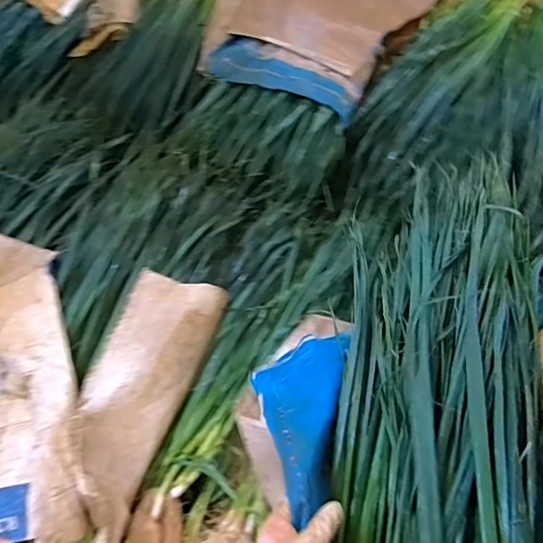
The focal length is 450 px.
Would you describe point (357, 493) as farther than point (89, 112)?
No

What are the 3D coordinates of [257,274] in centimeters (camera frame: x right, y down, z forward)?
(-2.7, 0.2, 95.4)

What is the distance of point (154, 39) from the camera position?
132.5 cm

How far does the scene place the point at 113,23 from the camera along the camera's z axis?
1390 mm

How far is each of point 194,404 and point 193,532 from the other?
0.189 m

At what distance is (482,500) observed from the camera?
15.76 inches

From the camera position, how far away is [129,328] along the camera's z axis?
83.5cm

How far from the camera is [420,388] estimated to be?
47.3cm

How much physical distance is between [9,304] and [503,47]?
4.274ft

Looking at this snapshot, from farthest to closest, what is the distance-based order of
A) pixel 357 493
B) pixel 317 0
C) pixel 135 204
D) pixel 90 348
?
pixel 317 0, pixel 135 204, pixel 90 348, pixel 357 493

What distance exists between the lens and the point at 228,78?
1179 mm

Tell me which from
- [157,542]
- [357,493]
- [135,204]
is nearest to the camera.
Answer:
[357,493]

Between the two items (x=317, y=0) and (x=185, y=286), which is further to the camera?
(x=317, y=0)

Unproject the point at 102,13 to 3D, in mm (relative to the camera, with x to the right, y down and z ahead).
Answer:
(-530, -816, 1389)

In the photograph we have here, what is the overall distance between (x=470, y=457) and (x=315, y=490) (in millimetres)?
152

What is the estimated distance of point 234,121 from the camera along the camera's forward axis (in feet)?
3.808

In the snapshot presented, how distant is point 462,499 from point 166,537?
501mm

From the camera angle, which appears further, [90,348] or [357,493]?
[90,348]

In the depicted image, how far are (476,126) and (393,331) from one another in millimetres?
747

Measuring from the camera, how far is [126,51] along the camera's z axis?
4.384ft

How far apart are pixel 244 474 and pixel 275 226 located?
50.5 centimetres

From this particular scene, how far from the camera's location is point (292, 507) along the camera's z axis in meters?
0.441

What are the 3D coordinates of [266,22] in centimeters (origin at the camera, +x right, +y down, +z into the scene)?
(-1.3, -70.8, 122.6)
